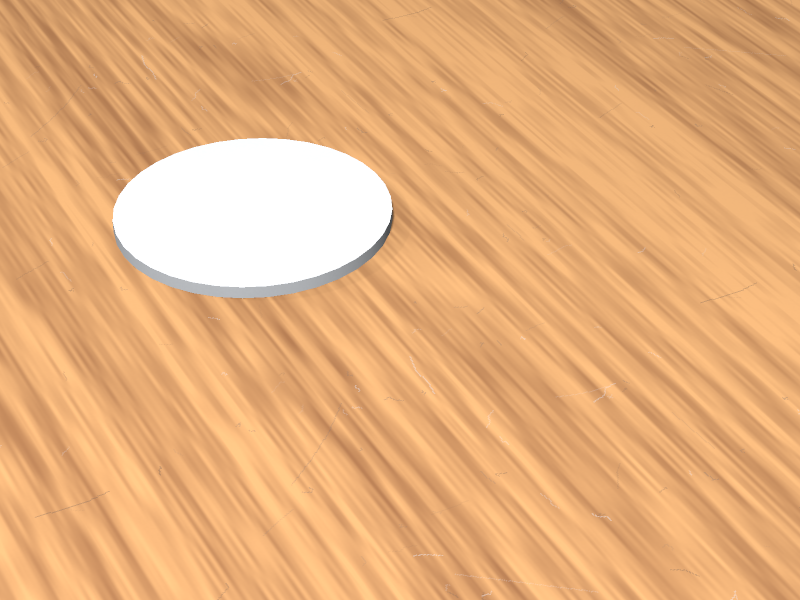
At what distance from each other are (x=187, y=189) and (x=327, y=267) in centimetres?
6.6

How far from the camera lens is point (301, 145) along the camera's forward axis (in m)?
0.71

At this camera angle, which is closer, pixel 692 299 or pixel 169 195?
pixel 692 299

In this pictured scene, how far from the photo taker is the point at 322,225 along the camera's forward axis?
2.185 ft

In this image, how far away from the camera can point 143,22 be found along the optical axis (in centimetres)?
79.1

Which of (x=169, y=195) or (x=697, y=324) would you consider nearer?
(x=697, y=324)

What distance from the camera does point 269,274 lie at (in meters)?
0.64

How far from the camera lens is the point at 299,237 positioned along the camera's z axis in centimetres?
66.0

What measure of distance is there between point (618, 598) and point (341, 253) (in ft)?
0.55

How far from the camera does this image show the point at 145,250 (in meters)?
0.66

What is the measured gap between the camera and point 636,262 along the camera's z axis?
0.65 meters

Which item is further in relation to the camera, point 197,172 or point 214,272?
point 197,172

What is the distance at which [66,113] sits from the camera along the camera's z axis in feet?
2.41

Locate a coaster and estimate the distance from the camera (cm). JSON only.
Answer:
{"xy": [252, 218], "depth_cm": 67.0}

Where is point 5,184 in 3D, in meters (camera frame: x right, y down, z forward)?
(-0.130, -0.038, 0.696)

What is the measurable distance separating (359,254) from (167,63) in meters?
0.15

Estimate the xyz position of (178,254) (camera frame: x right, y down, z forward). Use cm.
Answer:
(-6.9, -1.4, 65.3)

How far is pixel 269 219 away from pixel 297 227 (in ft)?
0.03
